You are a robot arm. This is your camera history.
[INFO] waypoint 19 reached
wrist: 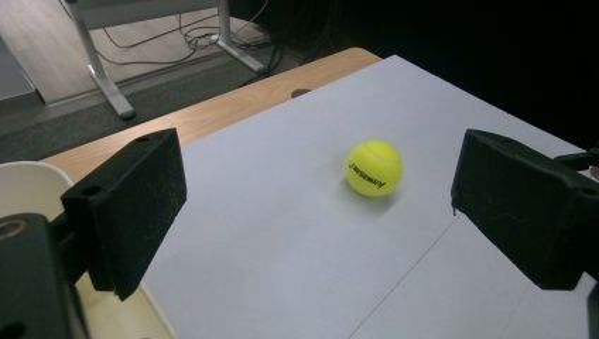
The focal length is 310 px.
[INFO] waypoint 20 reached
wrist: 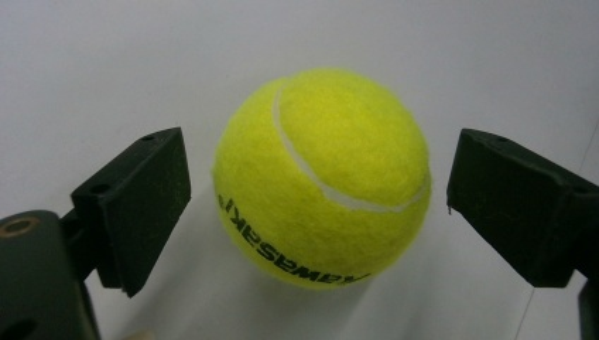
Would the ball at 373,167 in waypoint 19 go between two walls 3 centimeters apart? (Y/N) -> N.
